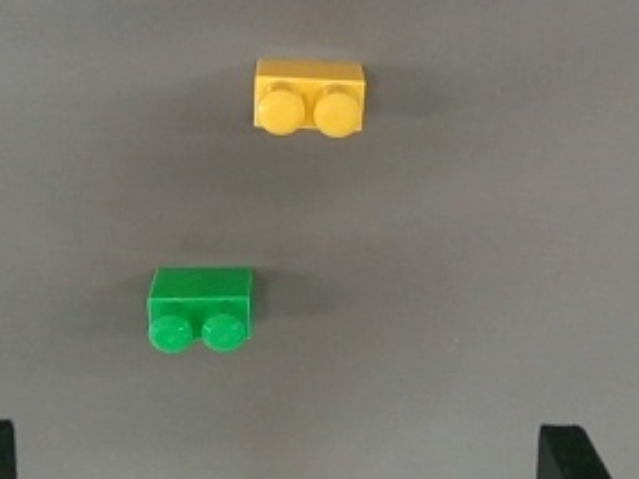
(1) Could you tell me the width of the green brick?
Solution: 6.5 cm
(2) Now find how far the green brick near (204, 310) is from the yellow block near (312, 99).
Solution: 15.2 cm
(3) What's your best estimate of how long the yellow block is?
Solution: 6.3 cm
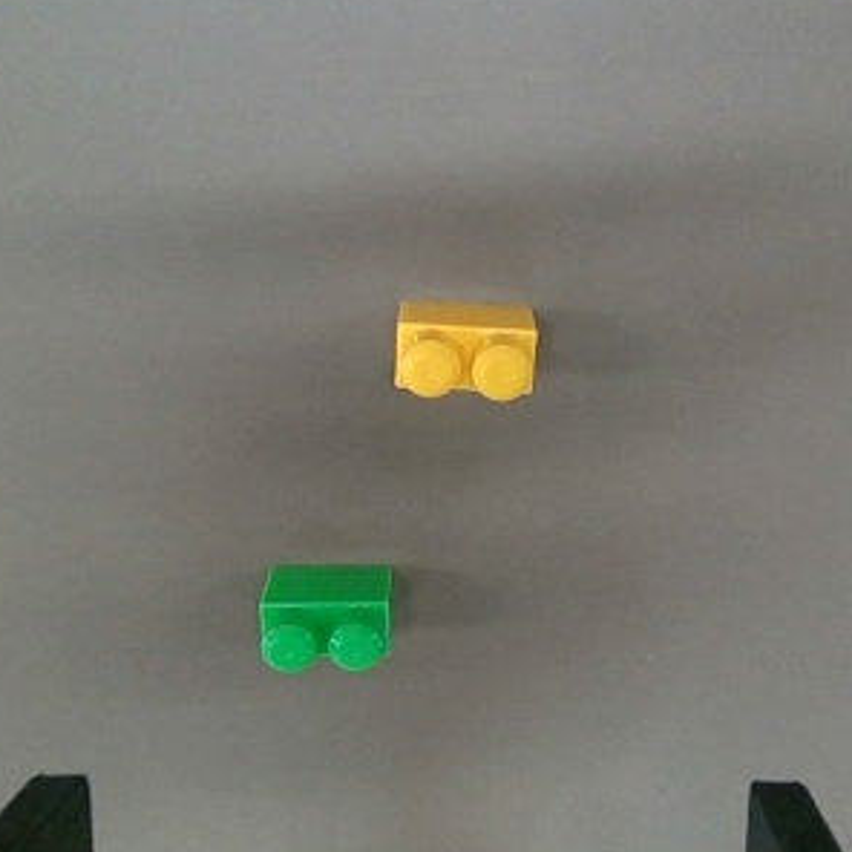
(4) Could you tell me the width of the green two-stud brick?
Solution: 6.4 cm
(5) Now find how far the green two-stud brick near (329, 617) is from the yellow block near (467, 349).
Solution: 15.3 cm
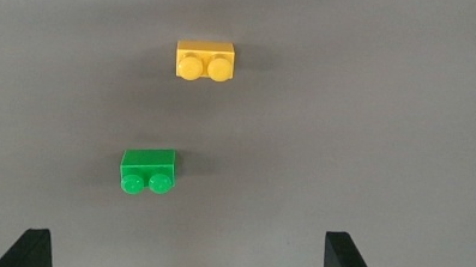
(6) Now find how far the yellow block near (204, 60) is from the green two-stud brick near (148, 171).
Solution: 15.3 cm
